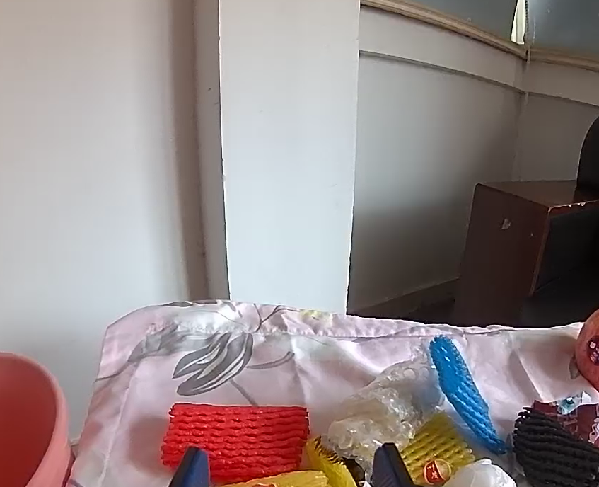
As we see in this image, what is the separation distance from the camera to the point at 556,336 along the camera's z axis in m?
0.381

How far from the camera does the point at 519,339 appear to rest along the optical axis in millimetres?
374

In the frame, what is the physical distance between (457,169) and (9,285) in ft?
4.414

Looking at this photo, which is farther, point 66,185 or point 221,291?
point 221,291

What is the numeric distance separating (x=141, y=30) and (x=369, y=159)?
0.726 metres

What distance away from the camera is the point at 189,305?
1.346ft

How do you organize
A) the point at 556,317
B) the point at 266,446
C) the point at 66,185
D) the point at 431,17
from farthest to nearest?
1. the point at 431,17
2. the point at 556,317
3. the point at 66,185
4. the point at 266,446

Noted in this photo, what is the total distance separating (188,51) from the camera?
703mm

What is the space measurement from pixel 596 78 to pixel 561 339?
1.300 meters

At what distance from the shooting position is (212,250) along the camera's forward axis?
794 mm

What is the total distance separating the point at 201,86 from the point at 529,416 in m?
0.674

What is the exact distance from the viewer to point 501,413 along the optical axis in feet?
1.001

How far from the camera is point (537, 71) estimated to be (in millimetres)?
1369

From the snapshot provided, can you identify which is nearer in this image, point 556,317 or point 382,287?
point 556,317

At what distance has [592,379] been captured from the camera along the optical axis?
322 millimetres

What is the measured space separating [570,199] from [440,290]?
28.90 inches

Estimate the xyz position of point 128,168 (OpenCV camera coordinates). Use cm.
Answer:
(-29.0, -14.0, 70.8)

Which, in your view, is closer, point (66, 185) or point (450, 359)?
point (450, 359)

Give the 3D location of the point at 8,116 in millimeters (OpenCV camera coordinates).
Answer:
(-448, -230, 559)

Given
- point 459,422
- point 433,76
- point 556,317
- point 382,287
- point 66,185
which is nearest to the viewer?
point 459,422

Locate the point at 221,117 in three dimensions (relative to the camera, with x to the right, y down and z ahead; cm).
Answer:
(-11.9, -20.3, 66.2)

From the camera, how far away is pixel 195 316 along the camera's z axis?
1.300 ft

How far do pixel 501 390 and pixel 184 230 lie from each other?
62.8 centimetres
